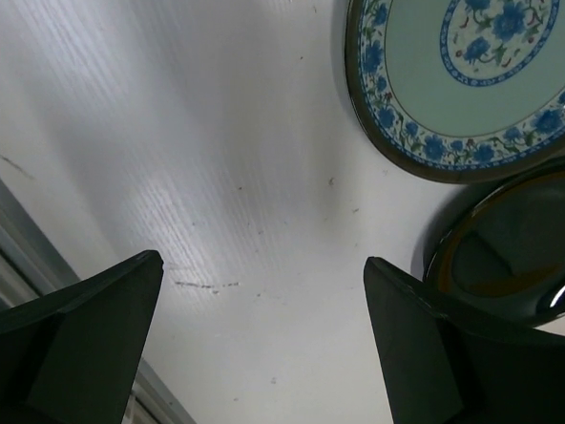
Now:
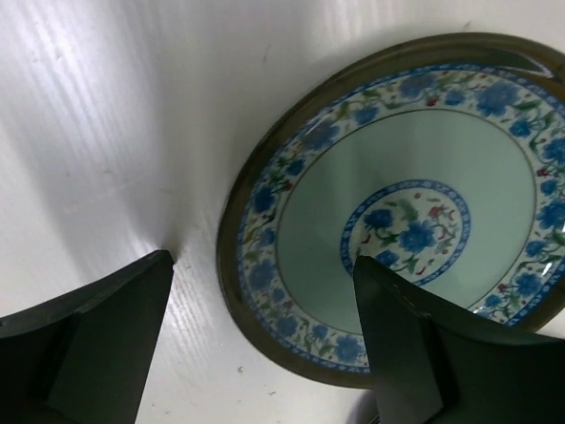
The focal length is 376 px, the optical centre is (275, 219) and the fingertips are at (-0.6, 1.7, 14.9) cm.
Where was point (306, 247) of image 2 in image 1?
[411, 31]
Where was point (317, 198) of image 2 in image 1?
out of view
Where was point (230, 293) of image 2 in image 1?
[349, 66]
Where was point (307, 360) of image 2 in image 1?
[402, 153]
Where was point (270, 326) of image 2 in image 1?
[374, 113]
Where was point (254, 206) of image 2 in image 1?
out of view
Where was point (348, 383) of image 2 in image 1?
[435, 178]
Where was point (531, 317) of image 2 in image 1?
out of view
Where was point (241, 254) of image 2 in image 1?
[361, 26]
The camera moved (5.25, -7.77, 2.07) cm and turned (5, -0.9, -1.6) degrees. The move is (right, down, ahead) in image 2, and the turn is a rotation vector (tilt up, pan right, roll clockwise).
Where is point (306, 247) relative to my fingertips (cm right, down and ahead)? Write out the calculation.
Match in image 1: (411, 31)
Lens distortion: small
Corrected for the turn = (411, 31) rotated by (-5, 0.9, 1.6) degrees = (417, 73)
Shift in y = 73 - 247 = -174 px
Pixels from centre = 73 - 219 = -146 px
Depth = (focal length * move down - pixels from centre * move ahead) / shift = (376 * (-7.77) - (-146) * 2.07) / (-174) = (-2921.52 - (-302.22)) / (-174) = -2619.3 / (-174) = 15.1 cm
Right of the camera = (x - centre x) * depth / focal length = (306 - 275) * 15.1 / 376 = 1.2 cm
Down from the camera = (y - centre y) * depth / focal length = (247 - 219) * 15.1 / 376 = 1.1 cm
From the fingertips = (right, down, depth) - fingertips = (1.2, 1.1, 15.1) - (-0.6, 1.7, 14.9) = (1.8, -0.6, 0.2) cm
Between the fingers? maybe
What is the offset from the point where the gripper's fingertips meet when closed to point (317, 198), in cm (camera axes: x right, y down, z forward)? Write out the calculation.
Match in image 1: out of view, so can't triangulate
Depth: about 13.8 cm
Right of the camera = (x - centre x) * depth / focal length = (317 - 275) * 13.8 / 376 = 1.5 cm
Down from the camera = (y - centre y) * depth / focal length = (198 - 219) * 13.8 / 376 = -0.8 cm
From the fingertips = (right, down, depth) - fingertips = (1.5, -0.8, 13.8) - (-0.6, 1.7, 14.9) = (2.1, -2.5, -1.1) cm
Between the fingers? no
